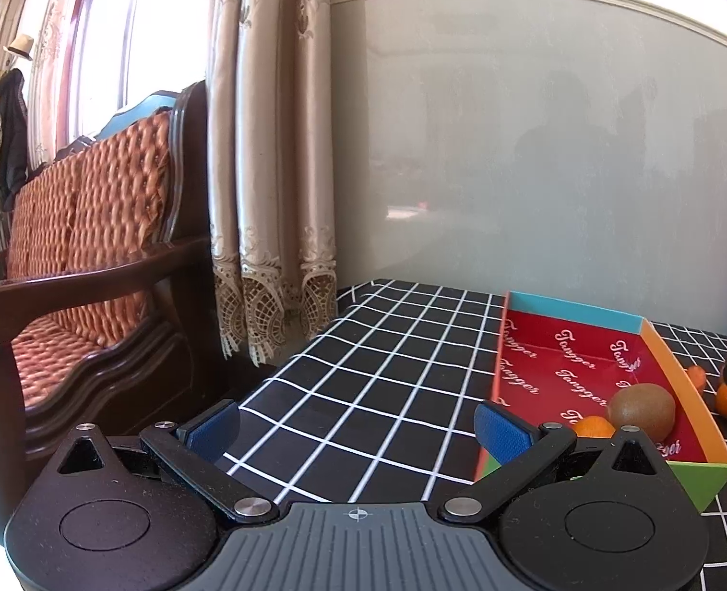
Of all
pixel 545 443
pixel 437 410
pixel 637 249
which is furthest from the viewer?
pixel 637 249

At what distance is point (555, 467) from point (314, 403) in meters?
0.22

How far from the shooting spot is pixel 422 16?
0.47 metres

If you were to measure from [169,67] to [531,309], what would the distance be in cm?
114.6

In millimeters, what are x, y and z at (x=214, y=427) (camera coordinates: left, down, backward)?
(49, 42, -104)

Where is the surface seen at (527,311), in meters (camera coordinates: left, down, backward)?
(-0.175, 0.016, -0.356)

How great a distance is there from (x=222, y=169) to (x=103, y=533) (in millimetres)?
544

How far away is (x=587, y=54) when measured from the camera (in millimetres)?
389

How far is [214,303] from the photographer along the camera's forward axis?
2.090 feet

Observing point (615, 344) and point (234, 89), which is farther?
point (234, 89)

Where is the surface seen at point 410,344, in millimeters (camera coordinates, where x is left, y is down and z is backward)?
(-49, 51, -370)

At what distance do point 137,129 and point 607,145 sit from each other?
89.5 cm

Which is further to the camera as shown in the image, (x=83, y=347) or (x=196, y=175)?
(x=83, y=347)

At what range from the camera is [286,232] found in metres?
0.57

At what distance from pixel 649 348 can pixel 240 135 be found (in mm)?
589

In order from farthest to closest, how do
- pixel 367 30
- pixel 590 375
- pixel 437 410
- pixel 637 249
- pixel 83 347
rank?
1. pixel 83 347
2. pixel 367 30
3. pixel 637 249
4. pixel 590 375
5. pixel 437 410

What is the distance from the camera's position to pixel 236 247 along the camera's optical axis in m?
0.54

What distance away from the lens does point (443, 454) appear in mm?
219

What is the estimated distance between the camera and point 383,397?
28.3 centimetres

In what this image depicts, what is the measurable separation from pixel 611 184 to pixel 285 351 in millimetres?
616

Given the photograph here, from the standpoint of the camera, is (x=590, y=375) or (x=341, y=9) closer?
(x=590, y=375)

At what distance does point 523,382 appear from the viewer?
296mm

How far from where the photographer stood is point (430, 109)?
0.53 metres
